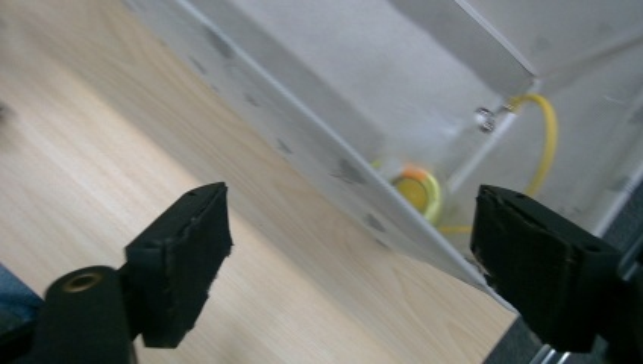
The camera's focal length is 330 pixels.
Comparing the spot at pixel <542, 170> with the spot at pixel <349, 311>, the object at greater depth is the spot at pixel <349, 311>.
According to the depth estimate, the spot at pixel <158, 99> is 35.6 cm from the camera.
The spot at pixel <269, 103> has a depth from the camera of 18.8 cm.
